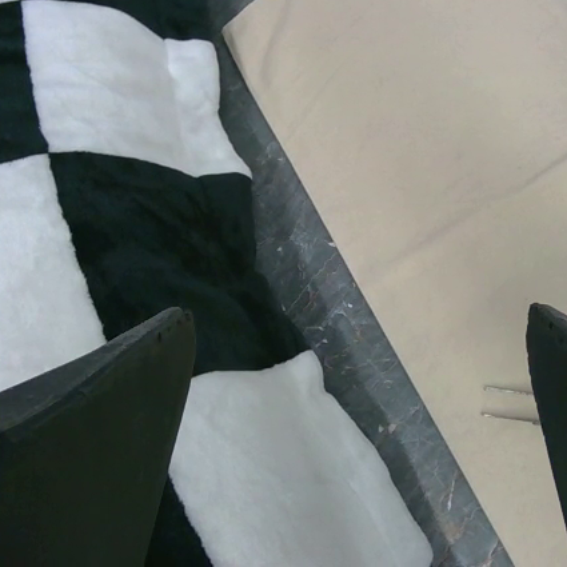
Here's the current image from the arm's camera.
### Euclidean distance, fingertips → the dark grey table strip? Round it. Reply in plain English.
Measured from the fingertips, the dark grey table strip is 30 centimetres away.

### fingertips to the cloth at (534, 87) under 78 centimetres? Write 1 for yes and 0 for no.
1

